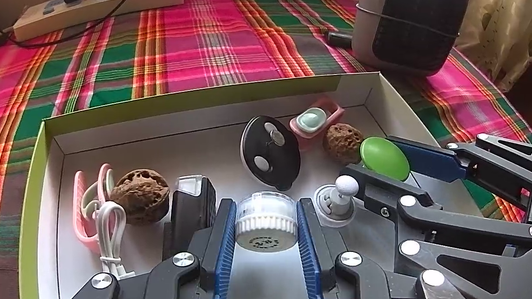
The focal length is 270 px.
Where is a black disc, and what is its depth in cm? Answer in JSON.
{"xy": [270, 152], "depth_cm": 15.3}
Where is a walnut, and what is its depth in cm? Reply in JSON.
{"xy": [141, 197], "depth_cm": 11.9}
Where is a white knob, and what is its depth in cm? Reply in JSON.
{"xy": [337, 199], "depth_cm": 13.7}
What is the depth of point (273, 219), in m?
0.106
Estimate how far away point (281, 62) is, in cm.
25.2
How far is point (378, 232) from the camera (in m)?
0.149
